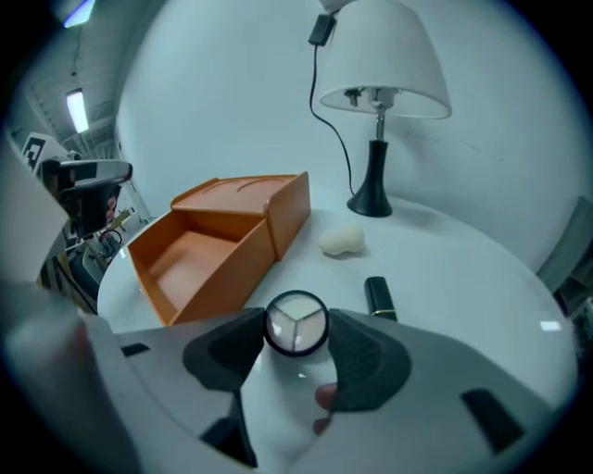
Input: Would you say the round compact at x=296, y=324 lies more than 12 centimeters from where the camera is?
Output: No.
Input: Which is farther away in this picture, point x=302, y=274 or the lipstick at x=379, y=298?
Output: point x=302, y=274
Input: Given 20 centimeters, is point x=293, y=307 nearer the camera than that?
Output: Yes.
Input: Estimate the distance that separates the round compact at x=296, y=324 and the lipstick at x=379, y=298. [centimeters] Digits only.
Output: 7.5
